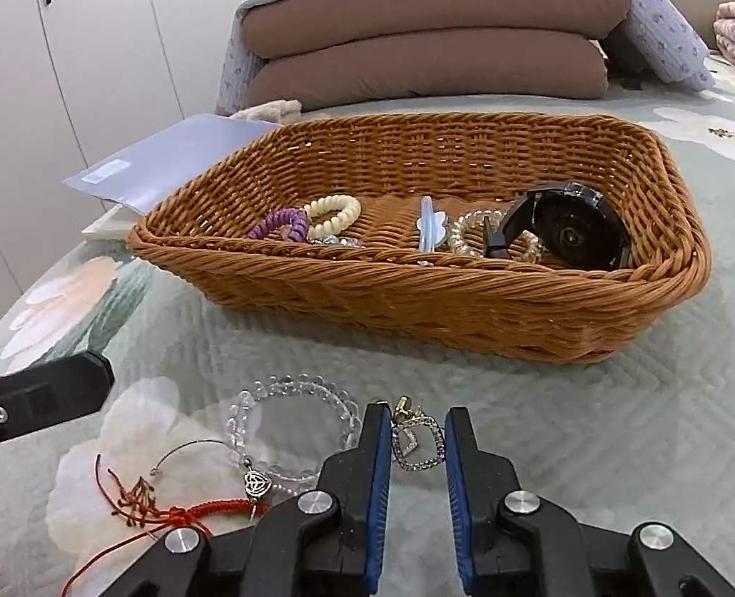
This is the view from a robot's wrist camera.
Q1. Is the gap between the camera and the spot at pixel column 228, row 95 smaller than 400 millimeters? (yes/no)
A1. no

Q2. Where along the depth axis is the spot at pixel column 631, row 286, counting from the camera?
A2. The camera is 114 millimeters from the spot at pixel column 631, row 286.

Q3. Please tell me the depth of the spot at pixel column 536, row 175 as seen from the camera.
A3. Roughly 266 millimeters.

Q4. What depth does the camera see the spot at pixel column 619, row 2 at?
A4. Roughly 440 millimeters.

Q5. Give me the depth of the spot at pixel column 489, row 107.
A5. 525 millimeters, roughly.

